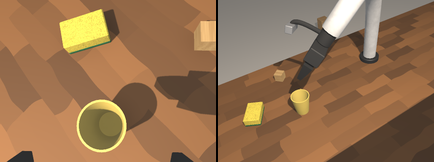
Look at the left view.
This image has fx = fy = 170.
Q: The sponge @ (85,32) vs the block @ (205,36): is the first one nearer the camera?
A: No.
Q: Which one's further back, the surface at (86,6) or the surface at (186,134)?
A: The surface at (86,6).
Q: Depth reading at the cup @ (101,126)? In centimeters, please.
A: 29.5 centimeters.
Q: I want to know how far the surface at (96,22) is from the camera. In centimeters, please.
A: 31.1 centimeters.
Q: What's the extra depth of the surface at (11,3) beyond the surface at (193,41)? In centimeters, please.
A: 10.0 centimeters.
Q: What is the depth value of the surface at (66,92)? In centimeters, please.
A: 32.5 centimeters.
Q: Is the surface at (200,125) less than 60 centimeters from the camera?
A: Yes.
